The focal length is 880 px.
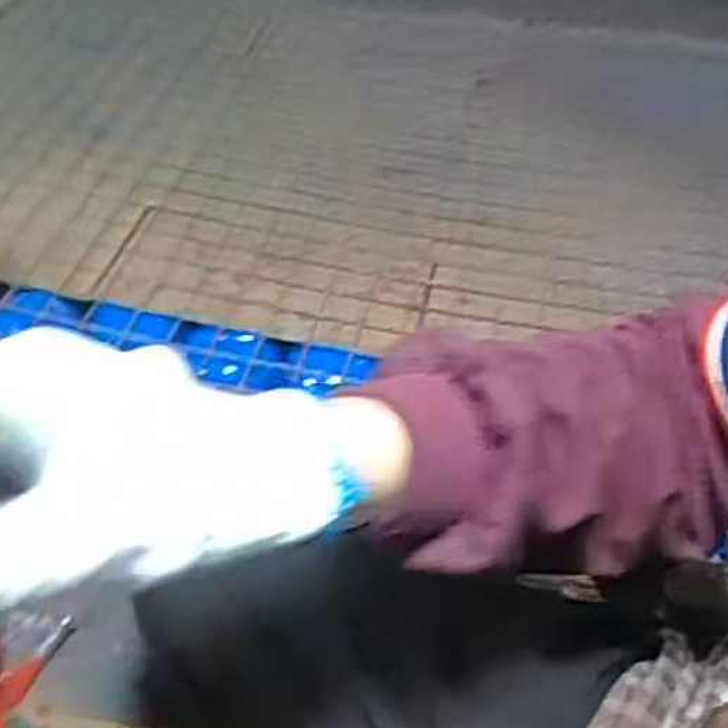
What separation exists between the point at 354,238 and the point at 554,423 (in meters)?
0.55

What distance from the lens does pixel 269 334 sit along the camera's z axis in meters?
0.72

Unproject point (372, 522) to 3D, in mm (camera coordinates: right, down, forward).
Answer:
(3, 52, 286)

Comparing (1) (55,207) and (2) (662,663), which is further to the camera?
(1) (55,207)

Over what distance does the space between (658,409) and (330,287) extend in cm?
46.4

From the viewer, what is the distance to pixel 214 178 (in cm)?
88.5

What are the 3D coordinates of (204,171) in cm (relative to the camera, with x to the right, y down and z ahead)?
(-16.2, -19.3, 89.7)

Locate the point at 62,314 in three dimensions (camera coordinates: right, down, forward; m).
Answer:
(-0.245, -0.041, 0.707)

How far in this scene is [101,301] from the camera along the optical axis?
2.392ft

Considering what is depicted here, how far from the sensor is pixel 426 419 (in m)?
0.32

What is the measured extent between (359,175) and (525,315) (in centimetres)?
25.9

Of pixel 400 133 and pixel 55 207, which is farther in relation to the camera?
pixel 400 133

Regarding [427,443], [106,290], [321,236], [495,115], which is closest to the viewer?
[427,443]

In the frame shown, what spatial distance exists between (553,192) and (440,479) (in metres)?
0.69

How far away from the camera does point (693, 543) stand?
376 mm

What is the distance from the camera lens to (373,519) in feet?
0.94

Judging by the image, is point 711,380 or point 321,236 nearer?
point 711,380

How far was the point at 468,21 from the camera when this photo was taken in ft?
5.80

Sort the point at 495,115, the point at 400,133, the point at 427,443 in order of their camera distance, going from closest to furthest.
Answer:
the point at 427,443 → the point at 400,133 → the point at 495,115

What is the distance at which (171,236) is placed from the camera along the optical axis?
0.79 meters

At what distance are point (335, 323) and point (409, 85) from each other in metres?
0.39

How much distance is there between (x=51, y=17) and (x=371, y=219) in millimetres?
553

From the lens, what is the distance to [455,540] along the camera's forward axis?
324mm
